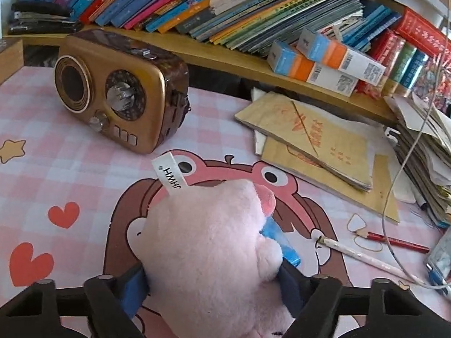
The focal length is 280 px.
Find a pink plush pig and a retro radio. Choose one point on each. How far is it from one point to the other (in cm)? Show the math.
Pink plush pig: pixel (214, 256), depth ~ 11.5 cm
Retro radio: pixel (123, 90), depth ~ 20.1 cm
Offset across the image ~ 12.9 cm
Depth offset = 20.1 - 11.5 = 8.6 cm
Total distance = sqrt(offset across the image**2 + depth offset**2) = sqrt(12.9**2 + 8.6**2) = 15.5 cm
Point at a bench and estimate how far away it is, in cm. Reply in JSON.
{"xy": [25, 169], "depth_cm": 20.4}
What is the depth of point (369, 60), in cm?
36.0
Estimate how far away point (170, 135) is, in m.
0.25
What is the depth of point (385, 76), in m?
0.48
